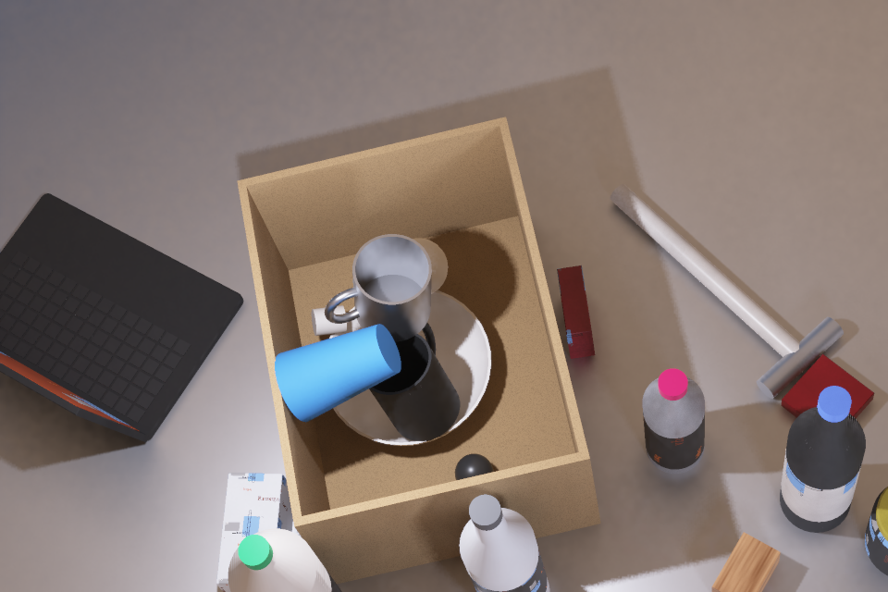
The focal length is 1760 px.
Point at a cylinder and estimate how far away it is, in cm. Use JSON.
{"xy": [324, 325], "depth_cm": 197.4}
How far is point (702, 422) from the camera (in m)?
1.840
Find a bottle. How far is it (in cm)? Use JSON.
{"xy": [822, 463], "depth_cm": 170.9}
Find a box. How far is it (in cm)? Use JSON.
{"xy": [575, 312], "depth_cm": 195.4}
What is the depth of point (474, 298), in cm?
205.3
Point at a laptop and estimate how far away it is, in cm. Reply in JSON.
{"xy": [104, 319], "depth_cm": 209.5}
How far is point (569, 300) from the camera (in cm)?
196.1
